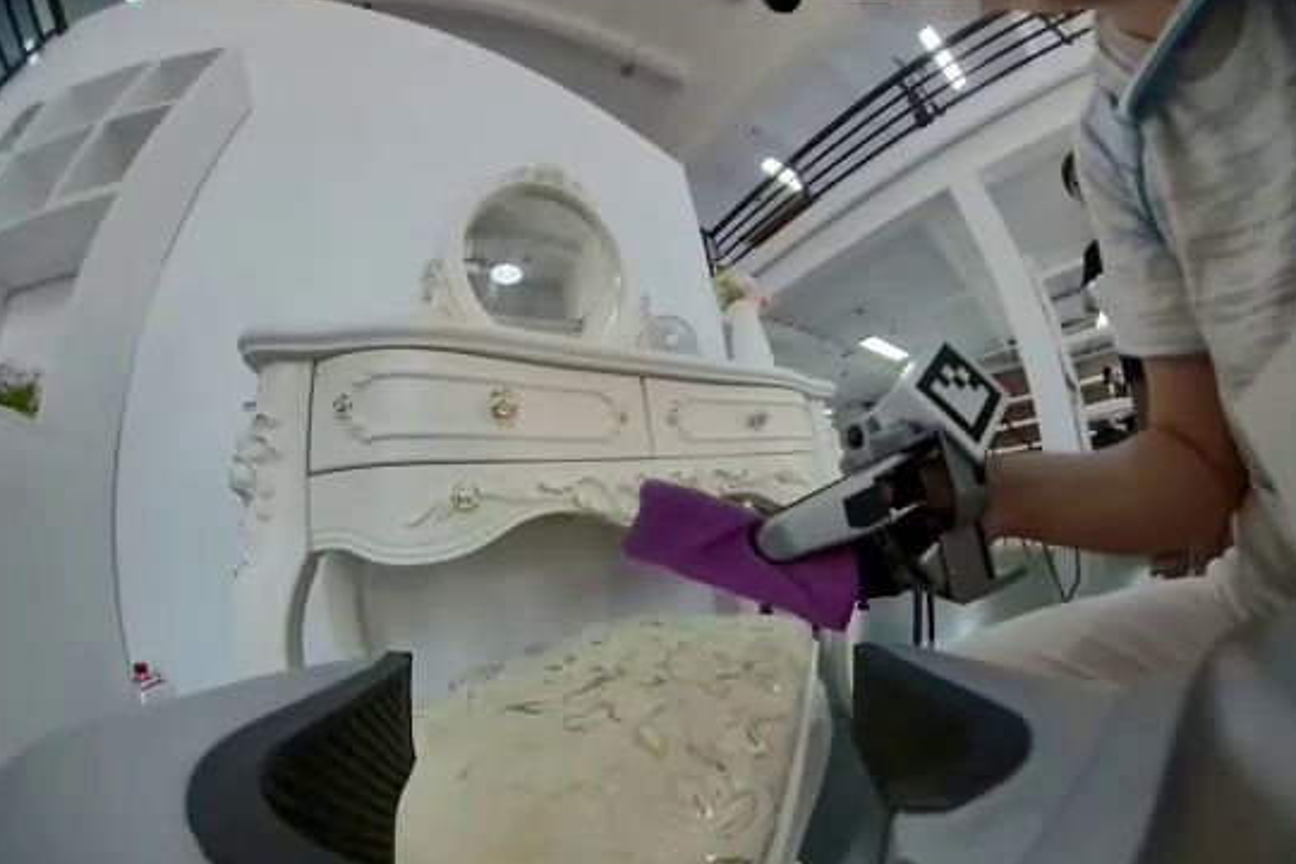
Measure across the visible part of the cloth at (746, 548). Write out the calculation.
Actual size: about 4.7 cm
Opposite edges: (731, 592), (759, 515)
Apparent size = sqrt((759 - 731)^2 + (592 - 515)^2) = 82 px
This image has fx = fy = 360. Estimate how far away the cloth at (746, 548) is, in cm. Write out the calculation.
Depth = focal length * actual size / apparent size = 360 * 4.7 / 82 = 20.6 cm
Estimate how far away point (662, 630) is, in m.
0.31
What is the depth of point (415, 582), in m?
0.67
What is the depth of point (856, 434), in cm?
24.7
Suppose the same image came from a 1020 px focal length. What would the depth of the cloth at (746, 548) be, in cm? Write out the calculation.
Depth = focal length * actual size / apparent size = 1020 * 4.7 / 82 = 58.5 cm
